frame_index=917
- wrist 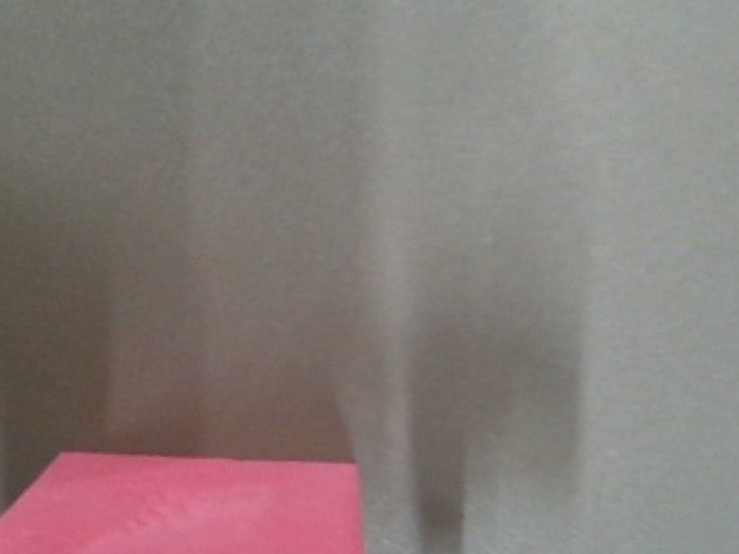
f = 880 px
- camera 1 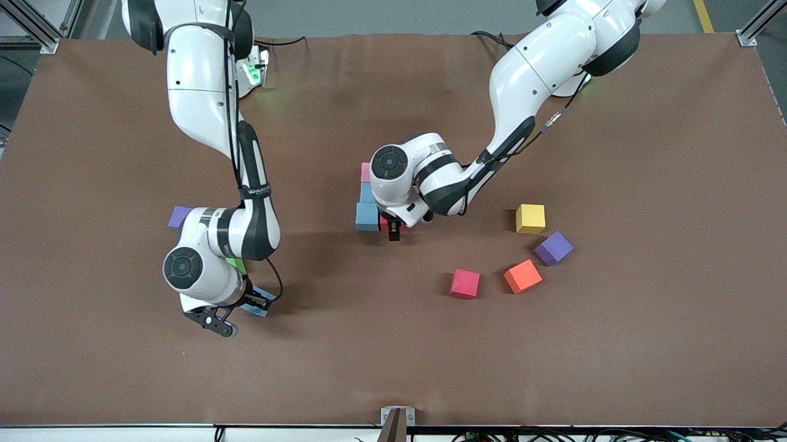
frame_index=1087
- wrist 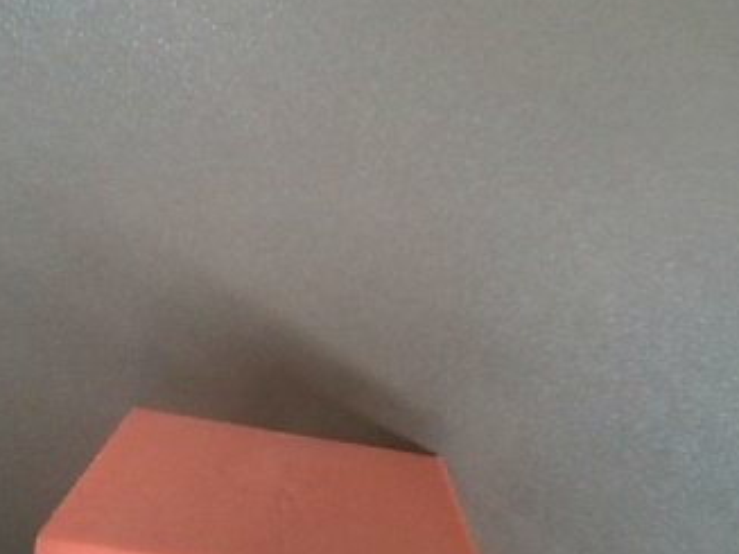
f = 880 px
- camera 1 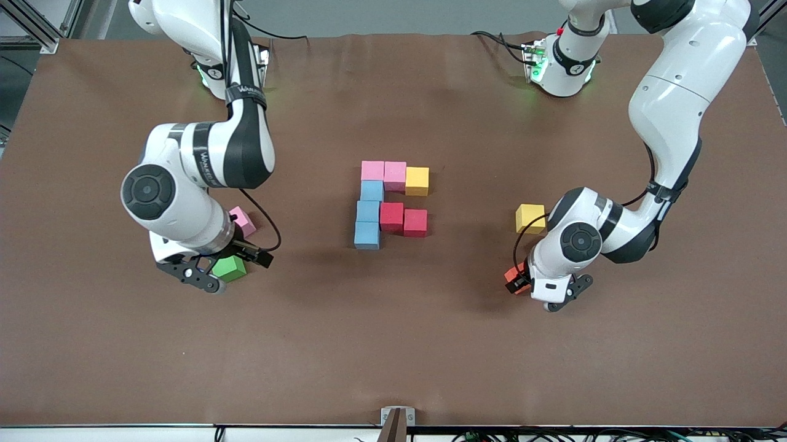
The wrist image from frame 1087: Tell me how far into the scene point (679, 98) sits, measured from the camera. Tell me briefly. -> About 16.9 cm.
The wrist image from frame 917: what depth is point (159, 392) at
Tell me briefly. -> 16.7 cm from the camera.
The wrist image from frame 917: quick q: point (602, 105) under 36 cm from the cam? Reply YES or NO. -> YES
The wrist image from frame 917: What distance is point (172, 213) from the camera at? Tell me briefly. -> It's about 16.4 cm away.
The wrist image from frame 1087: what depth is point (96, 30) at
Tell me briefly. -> That's 16.0 cm.
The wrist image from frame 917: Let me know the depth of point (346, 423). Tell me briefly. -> 17.0 cm or so.
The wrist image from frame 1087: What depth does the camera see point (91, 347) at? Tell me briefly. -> About 16.8 cm from the camera.
